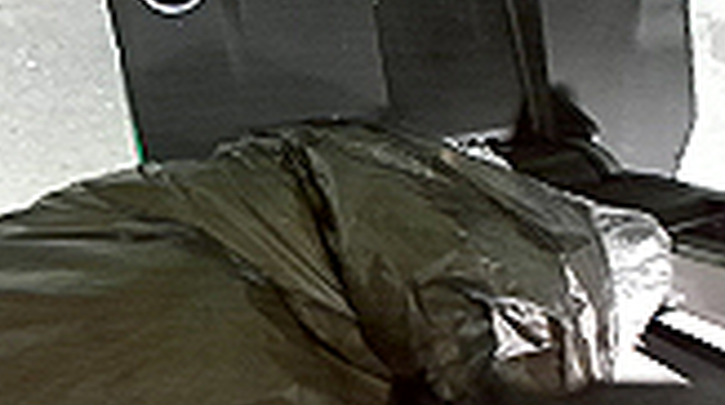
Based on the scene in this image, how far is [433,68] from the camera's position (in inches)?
17.28

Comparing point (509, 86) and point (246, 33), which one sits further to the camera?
point (509, 86)

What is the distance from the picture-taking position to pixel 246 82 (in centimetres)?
36.6

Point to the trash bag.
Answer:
(269, 260)

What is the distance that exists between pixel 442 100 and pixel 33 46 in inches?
21.76

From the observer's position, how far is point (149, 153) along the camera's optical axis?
0.33 m

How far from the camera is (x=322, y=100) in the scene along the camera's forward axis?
0.39 meters

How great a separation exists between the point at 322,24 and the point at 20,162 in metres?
0.48

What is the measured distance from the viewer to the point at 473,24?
44.9 centimetres

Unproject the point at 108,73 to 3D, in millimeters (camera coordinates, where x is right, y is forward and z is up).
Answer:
(-361, 576, 184)

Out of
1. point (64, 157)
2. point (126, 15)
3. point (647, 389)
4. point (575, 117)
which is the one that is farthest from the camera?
point (64, 157)

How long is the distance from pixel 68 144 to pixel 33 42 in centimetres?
14.1

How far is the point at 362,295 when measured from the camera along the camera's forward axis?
0.13 meters

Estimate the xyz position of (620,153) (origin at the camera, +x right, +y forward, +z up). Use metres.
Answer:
(0.314, 0.488, 0.060)

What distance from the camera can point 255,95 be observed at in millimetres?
369

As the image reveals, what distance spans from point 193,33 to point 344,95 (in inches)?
5.66

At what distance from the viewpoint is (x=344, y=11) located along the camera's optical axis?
390 millimetres

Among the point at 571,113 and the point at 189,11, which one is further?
the point at 571,113
